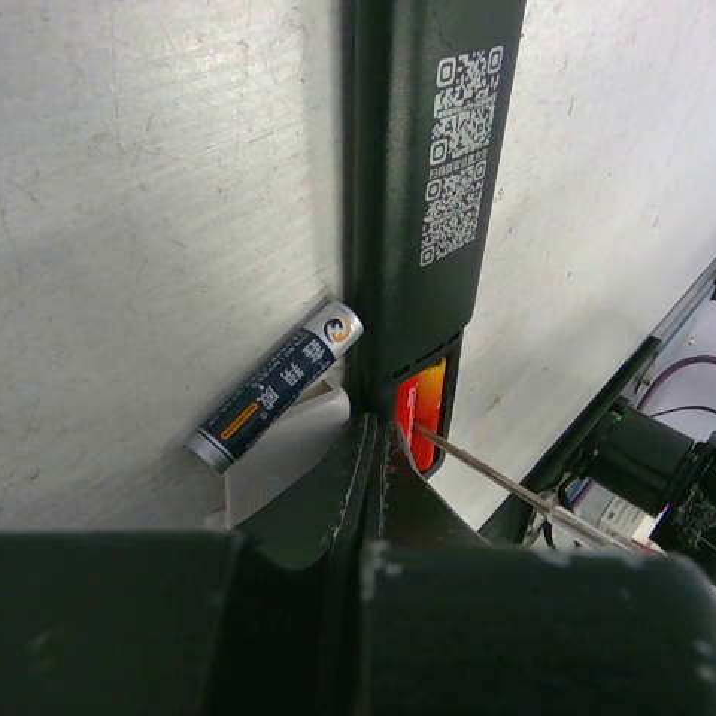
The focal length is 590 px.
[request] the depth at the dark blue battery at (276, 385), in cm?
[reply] 11.4
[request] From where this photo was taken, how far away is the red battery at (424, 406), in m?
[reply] 0.164
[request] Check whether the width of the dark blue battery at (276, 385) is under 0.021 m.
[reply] Yes
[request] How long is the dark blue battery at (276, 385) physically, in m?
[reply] 0.043
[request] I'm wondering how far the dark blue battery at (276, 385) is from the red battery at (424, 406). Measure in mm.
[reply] 59
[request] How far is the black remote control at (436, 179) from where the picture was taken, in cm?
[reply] 11.2
